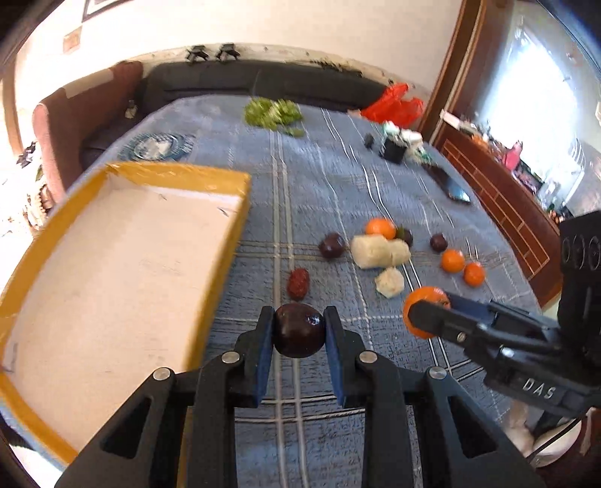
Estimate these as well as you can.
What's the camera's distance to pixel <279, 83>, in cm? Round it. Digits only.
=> 118
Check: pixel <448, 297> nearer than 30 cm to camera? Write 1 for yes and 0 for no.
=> 1
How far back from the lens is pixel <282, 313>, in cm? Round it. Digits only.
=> 11
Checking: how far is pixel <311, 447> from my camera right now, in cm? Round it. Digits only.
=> 12
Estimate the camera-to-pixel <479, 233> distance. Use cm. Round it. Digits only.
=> 34
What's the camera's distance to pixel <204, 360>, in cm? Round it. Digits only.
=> 15
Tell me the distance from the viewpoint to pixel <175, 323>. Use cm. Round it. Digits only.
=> 16
